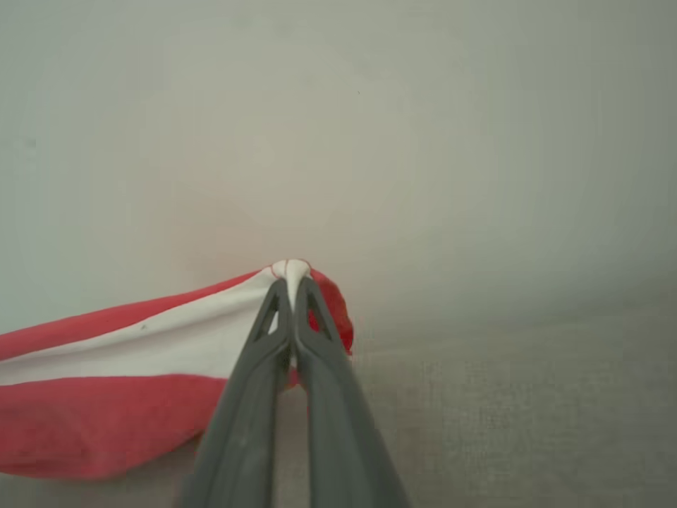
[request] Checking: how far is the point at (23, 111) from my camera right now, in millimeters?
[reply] 329 millimeters.
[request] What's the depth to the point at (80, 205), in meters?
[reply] 0.385 meters.
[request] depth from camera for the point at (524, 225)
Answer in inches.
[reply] 13.9 inches.
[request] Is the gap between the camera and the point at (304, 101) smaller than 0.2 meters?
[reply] No.
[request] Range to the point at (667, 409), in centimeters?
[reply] 18.2 centimeters.
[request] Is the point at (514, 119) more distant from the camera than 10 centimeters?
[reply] Yes.
